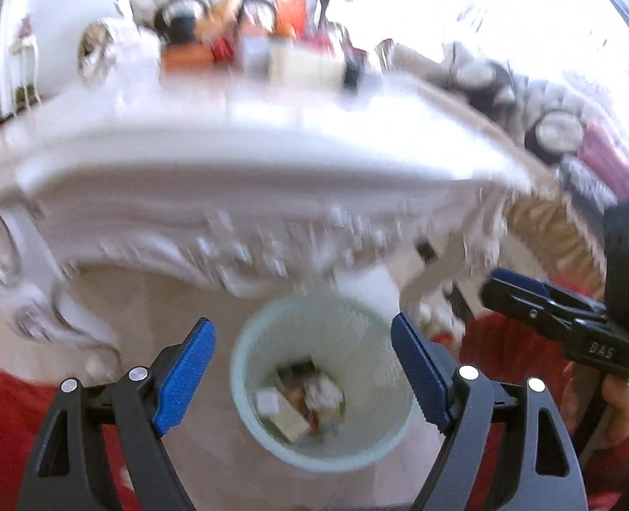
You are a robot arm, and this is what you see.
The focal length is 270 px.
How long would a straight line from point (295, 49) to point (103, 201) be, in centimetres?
27.5 centimetres
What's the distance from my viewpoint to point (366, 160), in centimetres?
18.3 centimetres
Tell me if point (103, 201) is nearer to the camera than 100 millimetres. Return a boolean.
False
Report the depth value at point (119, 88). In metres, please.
0.195 metres
